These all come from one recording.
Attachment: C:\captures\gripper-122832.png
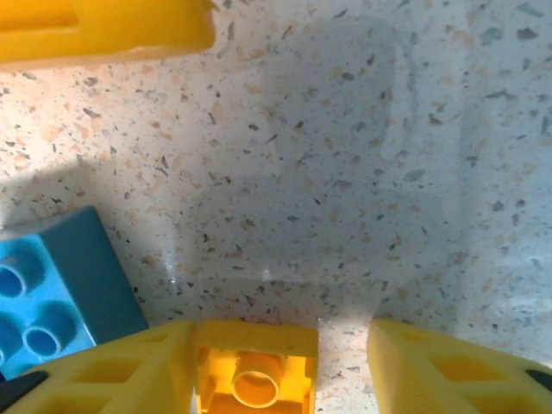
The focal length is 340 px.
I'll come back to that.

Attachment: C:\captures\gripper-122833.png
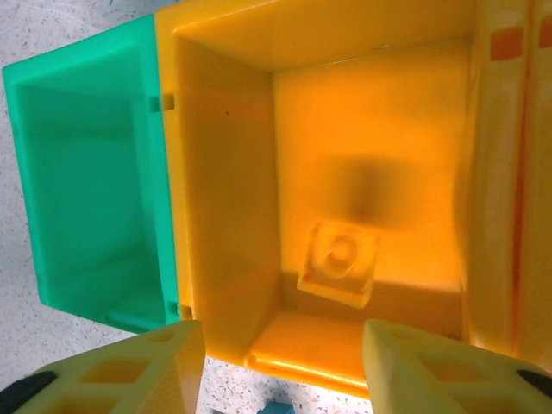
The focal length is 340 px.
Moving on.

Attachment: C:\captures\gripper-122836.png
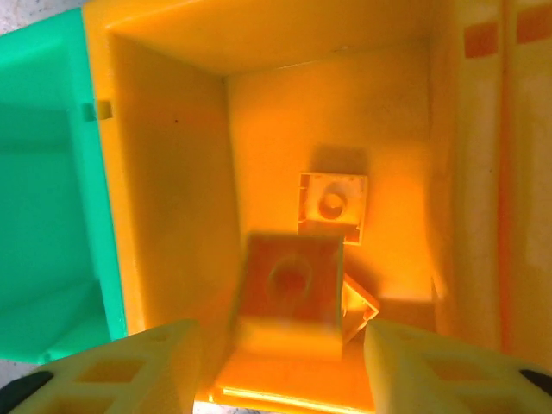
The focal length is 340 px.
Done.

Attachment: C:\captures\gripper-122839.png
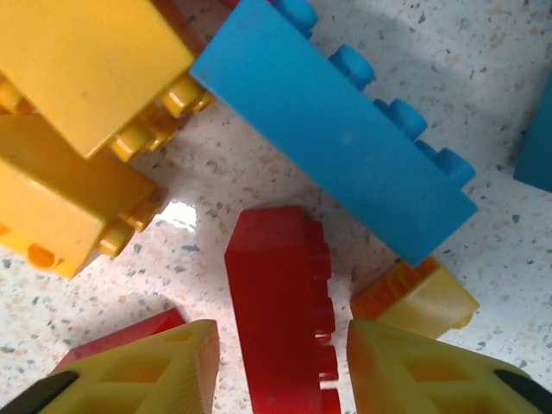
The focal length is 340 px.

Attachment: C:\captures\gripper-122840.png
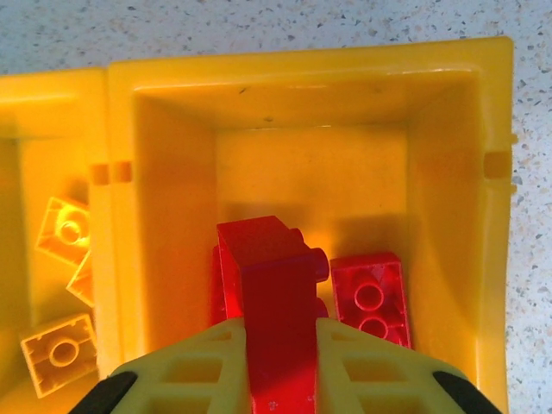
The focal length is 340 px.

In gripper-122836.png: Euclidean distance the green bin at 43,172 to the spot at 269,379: 181 mm
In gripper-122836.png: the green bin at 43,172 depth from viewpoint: 207 mm
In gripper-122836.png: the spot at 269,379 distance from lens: 155 mm
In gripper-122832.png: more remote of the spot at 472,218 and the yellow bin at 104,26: The spot at 472,218
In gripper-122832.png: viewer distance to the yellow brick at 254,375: 91 mm
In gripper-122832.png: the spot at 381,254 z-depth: 85 mm
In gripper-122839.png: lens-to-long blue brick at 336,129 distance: 67 mm
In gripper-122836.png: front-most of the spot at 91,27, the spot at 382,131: The spot at 91,27
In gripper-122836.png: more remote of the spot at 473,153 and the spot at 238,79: The spot at 238,79
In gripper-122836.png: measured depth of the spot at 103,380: 70 mm
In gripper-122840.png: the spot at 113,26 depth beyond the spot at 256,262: 110 mm
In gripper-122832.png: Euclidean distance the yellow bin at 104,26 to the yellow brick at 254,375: 85 mm
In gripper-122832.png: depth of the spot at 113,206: 90 mm
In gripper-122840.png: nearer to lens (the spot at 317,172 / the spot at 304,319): The spot at 304,319
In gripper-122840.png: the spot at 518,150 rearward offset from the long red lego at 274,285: 85 mm
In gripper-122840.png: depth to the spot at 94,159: 110 mm
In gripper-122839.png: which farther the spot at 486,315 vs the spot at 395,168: The spot at 486,315
